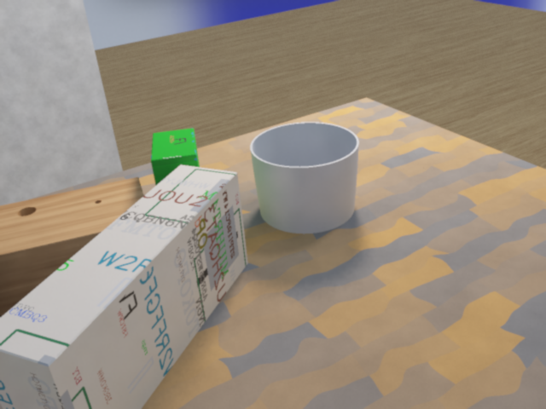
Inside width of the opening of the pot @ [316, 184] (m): 0.10
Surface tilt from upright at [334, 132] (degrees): 1
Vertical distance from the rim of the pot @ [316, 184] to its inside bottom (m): 0.07
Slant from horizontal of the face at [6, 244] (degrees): 0
